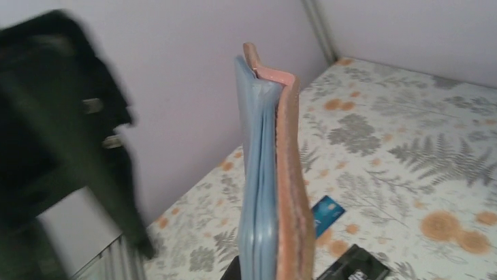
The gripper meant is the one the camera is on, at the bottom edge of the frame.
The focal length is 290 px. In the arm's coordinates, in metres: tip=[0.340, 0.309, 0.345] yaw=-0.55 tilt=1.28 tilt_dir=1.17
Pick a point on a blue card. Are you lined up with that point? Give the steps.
Blue card: pixel (327, 210)
Going straight down, the gripper lands: below the picture
Gap right in the picture: about -0.052 m
Gap up in the picture: about 0.263 m
Picture right, in the arm's axes = (cos(yaw), sin(yaw)) = (cos(-0.55), sin(-0.55)) = (0.853, -0.523)
Picture up, in the arm's axes = (-sin(yaw), cos(yaw)) = (0.523, 0.853)
Move = gap right * picture right + gap up * picture up = -0.052 * (0.853, -0.523) + 0.263 * (0.523, 0.853) = (0.093, 0.252) m
New position = tip + move = (0.340, 0.309) + (0.093, 0.252) = (0.433, 0.561) m
Distance to move = sqrt(0.093^2 + 0.252^2) = 0.269 m
Lined up (within 0.02 m)? 0.269 >= 0.02, so no
